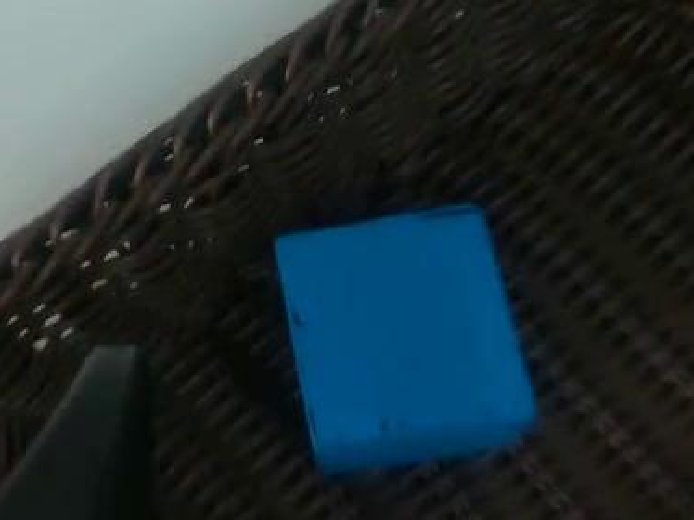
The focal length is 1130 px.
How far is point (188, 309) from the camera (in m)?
0.31
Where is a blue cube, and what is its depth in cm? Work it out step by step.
Position in the image: (403, 338)
Edge pixels: (293, 361), (514, 320)
Size in the image = √((514 − 293)² + (361 − 320)²) = 225 px
Physical size ≈ 5.0 cm
Depth = focal length × physical size / size in the image = 1130 × 5.0 / 225 = 25.1 cm
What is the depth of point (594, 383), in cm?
29.8
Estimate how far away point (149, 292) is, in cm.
30.1
